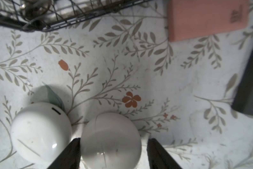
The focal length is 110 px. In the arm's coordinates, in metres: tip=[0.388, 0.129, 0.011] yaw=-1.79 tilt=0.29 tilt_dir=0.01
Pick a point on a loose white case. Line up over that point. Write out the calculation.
Loose white case: pixel (41, 133)
Spot straight below the gripper: (116, 144)
Offset right in the picture: about -0.057 m
Offset up in the picture: about 0.016 m
Picture right, in the arm's axes = (cos(yaw), sin(yaw)) = (cos(-1.79), sin(-1.79)) = (-0.217, -0.976)
Picture up, in the arm's axes = (-sin(yaw), cos(yaw)) = (0.976, -0.217)
Move = offset right * picture right + offset up * picture up = -0.057 * (-0.217, -0.976) + 0.016 * (0.976, -0.217) = (0.028, 0.052) m
New position = tip + move = (0.388, 0.129) + (0.028, 0.052) = (0.416, 0.181) m
Length of the move = sqrt(0.028^2 + 0.052^2) = 0.059 m
Lined up before the move (within 0.02 m)? 0.059 >= 0.02, so no
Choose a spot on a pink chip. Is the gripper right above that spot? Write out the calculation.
Pink chip: pixel (207, 13)
Spot straight below the gripper: (116, 144)
Offset right in the picture: about 0.057 m
Offset up in the picture: about 0.096 m
Picture right, in the arm's axes = (cos(yaw), sin(yaw)) = (cos(-1.79), sin(-1.79)) = (-0.217, -0.976)
Picture up, in the arm's axes = (-sin(yaw), cos(yaw)) = (0.976, -0.217)
Move = offset right * picture right + offset up * picture up = 0.057 * (-0.217, -0.976) + 0.096 * (0.976, -0.217) = (0.081, -0.076) m
New position = tip + move = (0.388, 0.129) + (0.081, -0.076) = (0.469, 0.053) m
Length of the move = sqrt(0.081^2 + (-0.076)^2) = 0.111 m
Lined up (within 0.02 m)? 0.111 >= 0.02, so no
